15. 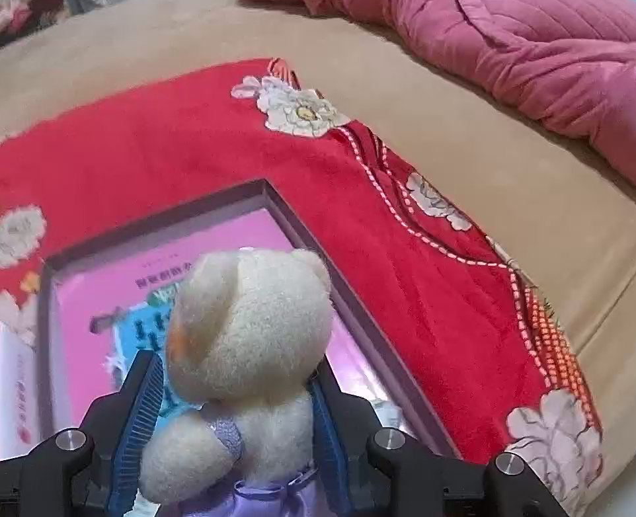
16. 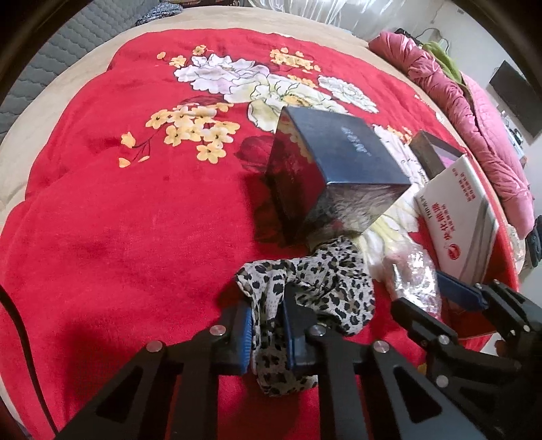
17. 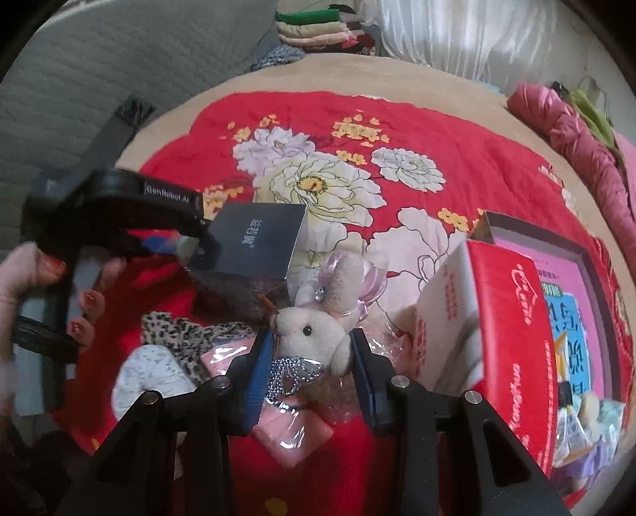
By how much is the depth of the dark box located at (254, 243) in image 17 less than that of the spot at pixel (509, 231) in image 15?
199 mm
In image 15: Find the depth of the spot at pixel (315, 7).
836 mm
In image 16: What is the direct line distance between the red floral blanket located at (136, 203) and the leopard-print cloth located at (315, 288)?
134 mm
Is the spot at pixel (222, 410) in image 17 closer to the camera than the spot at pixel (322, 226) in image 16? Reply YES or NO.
YES
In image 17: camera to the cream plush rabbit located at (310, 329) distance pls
129 mm
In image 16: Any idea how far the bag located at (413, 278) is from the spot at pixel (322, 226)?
81 mm
